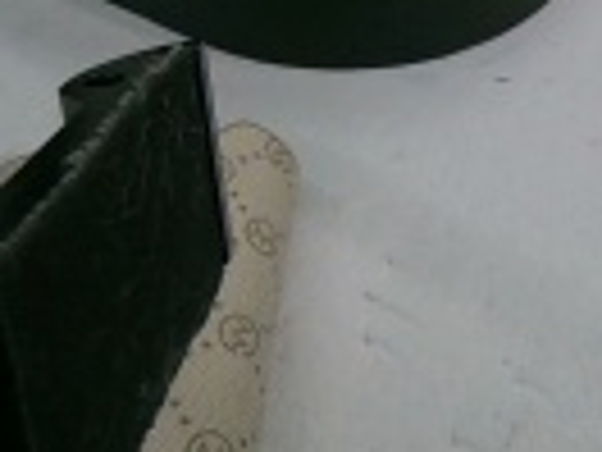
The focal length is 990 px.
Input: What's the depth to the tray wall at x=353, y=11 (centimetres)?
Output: 25.5
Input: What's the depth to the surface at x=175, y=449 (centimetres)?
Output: 17.6
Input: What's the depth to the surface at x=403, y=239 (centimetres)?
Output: 23.4
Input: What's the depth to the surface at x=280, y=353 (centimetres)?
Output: 21.8
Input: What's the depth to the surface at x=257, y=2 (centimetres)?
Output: 26.0
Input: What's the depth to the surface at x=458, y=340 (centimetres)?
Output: 21.6
